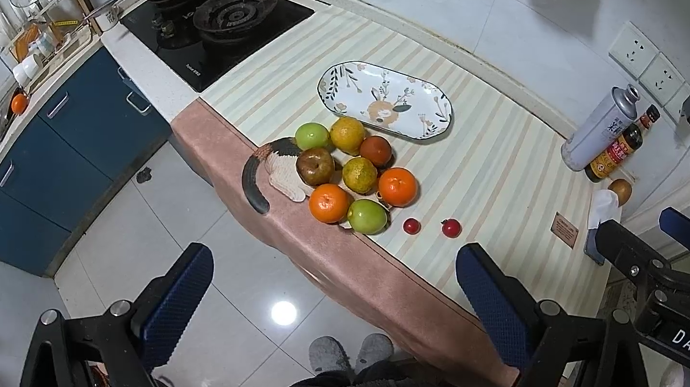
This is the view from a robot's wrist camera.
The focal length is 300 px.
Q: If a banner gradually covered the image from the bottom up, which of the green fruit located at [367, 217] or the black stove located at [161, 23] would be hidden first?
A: the green fruit
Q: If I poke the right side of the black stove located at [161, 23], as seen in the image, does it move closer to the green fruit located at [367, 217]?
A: no
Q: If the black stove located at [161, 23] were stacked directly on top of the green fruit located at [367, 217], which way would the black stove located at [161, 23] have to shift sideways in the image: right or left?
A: right
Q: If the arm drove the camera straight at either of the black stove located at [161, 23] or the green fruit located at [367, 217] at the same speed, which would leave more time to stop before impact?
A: the black stove
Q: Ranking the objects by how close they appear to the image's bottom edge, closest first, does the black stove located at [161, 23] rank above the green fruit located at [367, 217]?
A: no
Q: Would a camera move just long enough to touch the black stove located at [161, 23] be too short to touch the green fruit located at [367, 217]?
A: no
